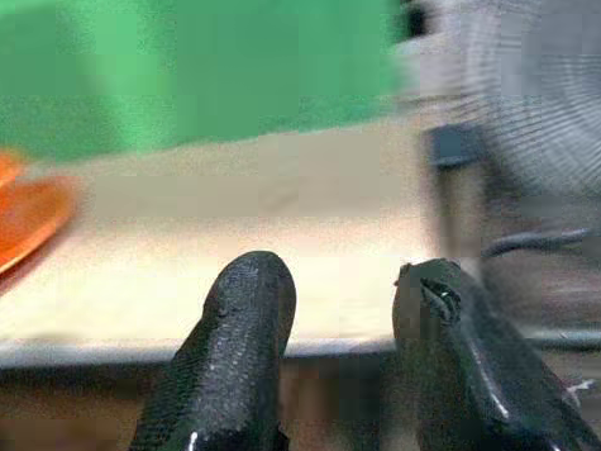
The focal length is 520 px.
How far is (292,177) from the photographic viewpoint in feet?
1.669

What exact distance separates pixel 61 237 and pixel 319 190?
250mm

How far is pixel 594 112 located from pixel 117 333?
548 mm

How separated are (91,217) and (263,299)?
487 mm

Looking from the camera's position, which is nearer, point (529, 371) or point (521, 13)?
point (529, 371)

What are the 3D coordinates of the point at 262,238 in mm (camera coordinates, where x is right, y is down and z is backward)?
(-31, 11, -422)

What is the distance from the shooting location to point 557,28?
21.81 inches

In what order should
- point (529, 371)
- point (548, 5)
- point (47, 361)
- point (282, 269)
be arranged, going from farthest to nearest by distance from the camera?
point (548, 5)
point (47, 361)
point (282, 269)
point (529, 371)

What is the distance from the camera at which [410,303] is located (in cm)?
8.1

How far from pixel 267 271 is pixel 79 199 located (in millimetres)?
547

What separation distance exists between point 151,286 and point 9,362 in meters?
0.108

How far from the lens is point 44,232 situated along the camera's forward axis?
0.475 meters

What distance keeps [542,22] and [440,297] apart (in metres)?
0.583

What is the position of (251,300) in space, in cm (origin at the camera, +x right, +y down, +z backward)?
(-0.7, 1.1, -7.4)

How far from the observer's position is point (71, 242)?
0.477 meters

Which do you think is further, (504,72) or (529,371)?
(504,72)

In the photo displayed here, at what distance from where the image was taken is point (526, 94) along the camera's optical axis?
0.588m

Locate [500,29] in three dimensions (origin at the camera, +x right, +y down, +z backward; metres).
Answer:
(0.222, -0.217, -0.573)

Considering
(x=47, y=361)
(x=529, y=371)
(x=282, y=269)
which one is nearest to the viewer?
(x=529, y=371)

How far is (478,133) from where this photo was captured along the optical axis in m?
0.644

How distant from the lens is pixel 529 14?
1.827 feet

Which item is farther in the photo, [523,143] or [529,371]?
[523,143]

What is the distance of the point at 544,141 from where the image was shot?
610 millimetres
